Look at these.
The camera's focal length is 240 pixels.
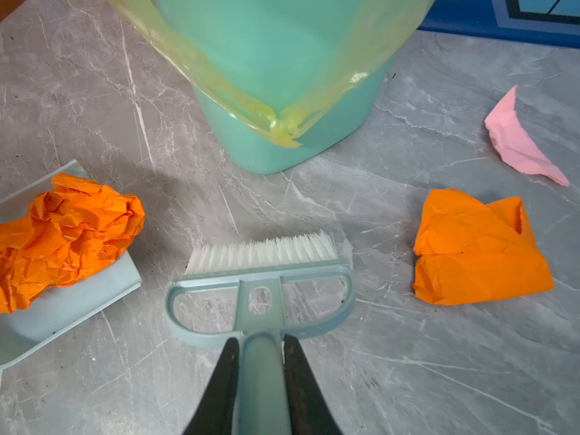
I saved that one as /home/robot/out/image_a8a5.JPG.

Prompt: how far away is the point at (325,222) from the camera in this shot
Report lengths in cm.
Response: 25.7 centimetres.

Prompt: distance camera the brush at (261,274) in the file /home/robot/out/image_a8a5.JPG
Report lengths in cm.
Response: 14.2 centimetres.

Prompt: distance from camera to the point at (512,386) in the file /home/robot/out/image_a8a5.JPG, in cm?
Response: 21.0 centimetres.

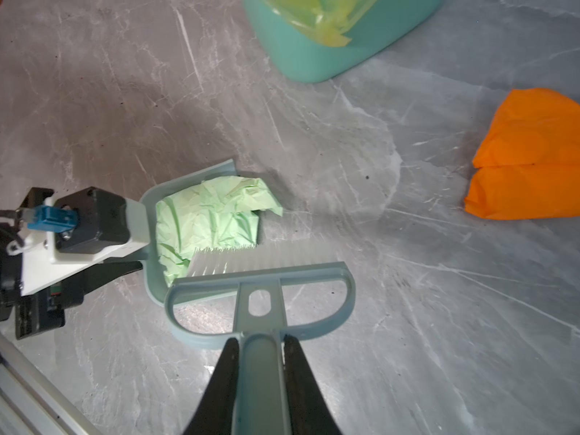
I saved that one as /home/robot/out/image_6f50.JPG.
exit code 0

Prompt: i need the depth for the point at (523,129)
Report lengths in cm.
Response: 20.6 centimetres.

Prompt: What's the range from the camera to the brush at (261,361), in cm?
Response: 7.8 centimetres.

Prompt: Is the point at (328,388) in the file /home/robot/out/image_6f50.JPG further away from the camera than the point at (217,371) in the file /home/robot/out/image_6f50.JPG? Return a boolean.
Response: True

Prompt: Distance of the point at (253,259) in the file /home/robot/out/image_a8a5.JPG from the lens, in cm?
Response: 15.8 centimetres.

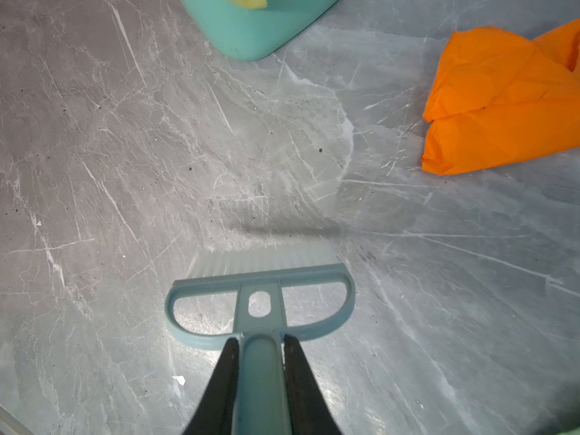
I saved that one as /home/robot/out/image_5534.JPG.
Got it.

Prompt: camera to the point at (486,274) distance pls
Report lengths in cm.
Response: 19.5 centimetres.

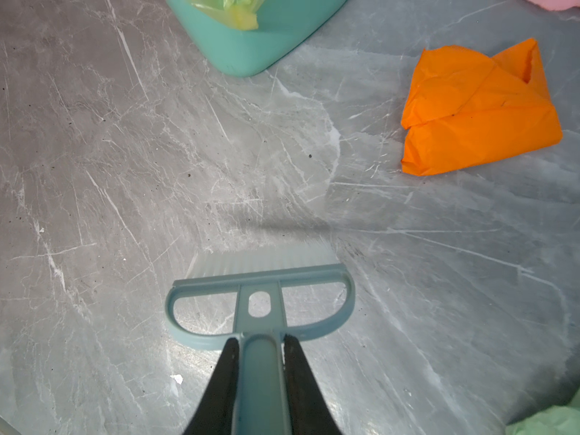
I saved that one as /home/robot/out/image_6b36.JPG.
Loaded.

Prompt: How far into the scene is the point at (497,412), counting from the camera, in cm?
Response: 19.2 centimetres.

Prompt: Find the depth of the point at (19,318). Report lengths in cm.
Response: 26.2 centimetres.

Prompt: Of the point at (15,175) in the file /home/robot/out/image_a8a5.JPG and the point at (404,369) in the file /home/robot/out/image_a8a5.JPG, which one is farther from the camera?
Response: The point at (15,175) in the file /home/robot/out/image_a8a5.JPG.

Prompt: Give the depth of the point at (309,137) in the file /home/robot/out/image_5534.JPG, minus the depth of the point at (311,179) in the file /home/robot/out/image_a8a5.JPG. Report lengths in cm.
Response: -5.2 centimetres.

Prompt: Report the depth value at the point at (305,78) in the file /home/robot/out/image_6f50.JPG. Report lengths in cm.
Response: 24.9 centimetres.

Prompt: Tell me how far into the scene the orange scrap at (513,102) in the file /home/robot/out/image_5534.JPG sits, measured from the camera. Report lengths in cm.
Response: 18.4 centimetres.

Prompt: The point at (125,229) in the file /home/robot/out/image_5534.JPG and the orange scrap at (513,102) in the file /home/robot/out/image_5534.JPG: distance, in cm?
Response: 34.5 centimetres.

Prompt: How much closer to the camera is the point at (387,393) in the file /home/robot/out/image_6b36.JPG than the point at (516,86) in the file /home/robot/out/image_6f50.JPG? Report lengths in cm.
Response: 3.3 centimetres.

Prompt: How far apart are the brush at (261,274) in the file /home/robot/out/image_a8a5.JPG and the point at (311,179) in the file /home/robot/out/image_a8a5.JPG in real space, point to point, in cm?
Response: 15.7 centimetres.

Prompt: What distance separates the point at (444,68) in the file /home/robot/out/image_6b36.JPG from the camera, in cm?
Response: 20.9 centimetres.

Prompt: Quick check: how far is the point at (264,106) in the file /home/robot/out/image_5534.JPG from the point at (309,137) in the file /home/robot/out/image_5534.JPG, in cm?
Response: 5.5 centimetres.

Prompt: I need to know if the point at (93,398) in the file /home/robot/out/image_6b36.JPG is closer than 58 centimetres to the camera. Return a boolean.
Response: True

